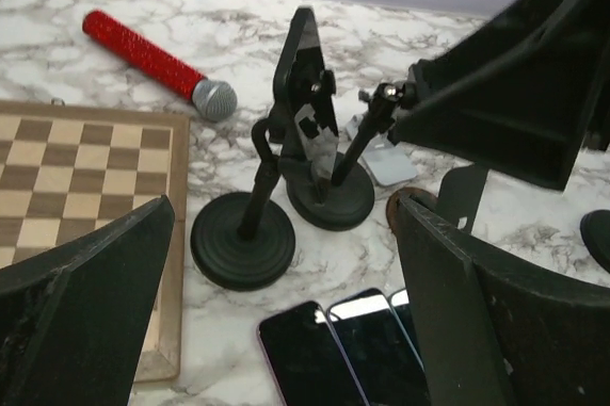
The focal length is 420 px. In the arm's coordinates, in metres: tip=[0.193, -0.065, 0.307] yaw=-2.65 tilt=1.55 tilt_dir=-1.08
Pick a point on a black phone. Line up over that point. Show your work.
Black phone: at (305, 357)
Where the gripper would land: (206, 374)
Offset right in the picture ≈ 0.089 m
Offset up in the picture ≈ 0.018 m
Picture right, in the arm's axes = (cos(yaw), sin(yaw)) = (cos(-2.65), sin(-2.65)) = (-0.882, -0.472)
Picture up, in the arm's axes = (-sin(yaw), cos(yaw)) = (0.472, -0.882)
Move = offset right × picture right + offset up × picture up = 0.089 × (-0.882, -0.472) + 0.018 × (0.472, -0.882) = (-0.070, -0.058) m
Target = tip + move = (0.193, -0.065) + (-0.070, -0.058) = (0.123, -0.123) m
Distance to move = √((-0.070)² + (-0.058)²) = 0.091 m
Lined up before the move (within 0.02 m)? 0.091 ≥ 0.02, so no
